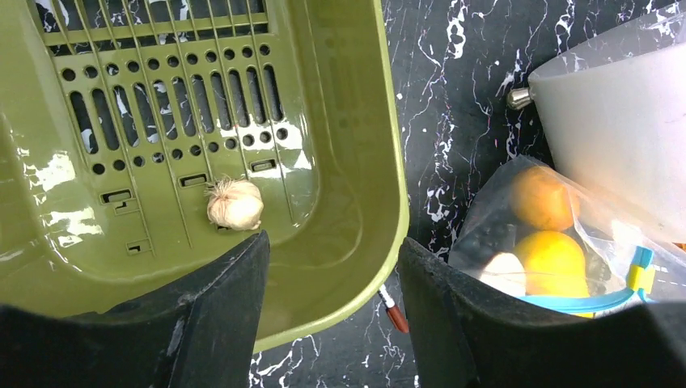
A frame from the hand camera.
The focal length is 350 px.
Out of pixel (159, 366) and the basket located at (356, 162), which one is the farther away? The basket located at (356, 162).
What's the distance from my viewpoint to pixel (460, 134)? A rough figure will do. Approximately 412 millimetres.
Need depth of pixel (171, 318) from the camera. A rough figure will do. Approximately 65 millimetres.
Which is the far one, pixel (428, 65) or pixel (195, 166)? Pixel (428, 65).
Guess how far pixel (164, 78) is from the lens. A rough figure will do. Approximately 295 millimetres.
